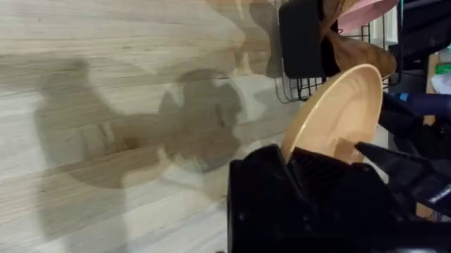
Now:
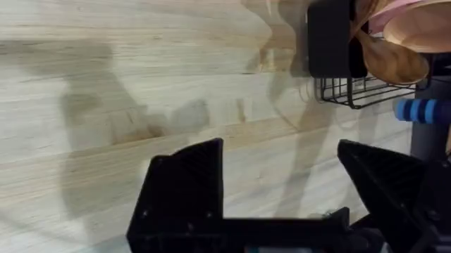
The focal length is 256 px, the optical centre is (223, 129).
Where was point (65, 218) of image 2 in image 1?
[38, 242]
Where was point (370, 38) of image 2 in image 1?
[340, 37]
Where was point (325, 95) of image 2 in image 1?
[302, 95]
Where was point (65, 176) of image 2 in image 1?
[36, 197]
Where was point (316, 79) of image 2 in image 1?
[291, 80]
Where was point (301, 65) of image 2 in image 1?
[277, 67]
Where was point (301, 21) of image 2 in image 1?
[274, 23]
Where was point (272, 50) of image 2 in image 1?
[246, 54]
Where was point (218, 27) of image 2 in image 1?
[190, 33]
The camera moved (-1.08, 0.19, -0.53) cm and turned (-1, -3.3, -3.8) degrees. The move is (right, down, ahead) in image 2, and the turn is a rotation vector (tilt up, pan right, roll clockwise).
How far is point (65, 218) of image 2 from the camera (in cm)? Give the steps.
In image 1: (38, 242)
Lens distortion: small
Without the rotation = (38, 242) rotated by (1, 3.3, 3.8) degrees = (54, 221)
Parallax in x = 54 - 65 = -11 px
Pixels from centre = 54 - 223 = -169 px
Depth = (focal length * move right - pixels from centre * move ahead) / parallax = (256 * (-1.08) - (-169) * (-0.53)) / (-11) = (-276.48 - 89.57) / (-11) = -366.05 / (-11) = 33.3 cm
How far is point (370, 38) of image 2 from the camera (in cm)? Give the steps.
In image 1: (340, 37)
Lens distortion: small
Without the rotation = (340, 37) rotated by (1, 3.3, 3.8) degrees = (365, 38)
Parallax in x = 365 - 370 = -5 px, too small to triangulate
Depth by eye ≈ 41.2 cm
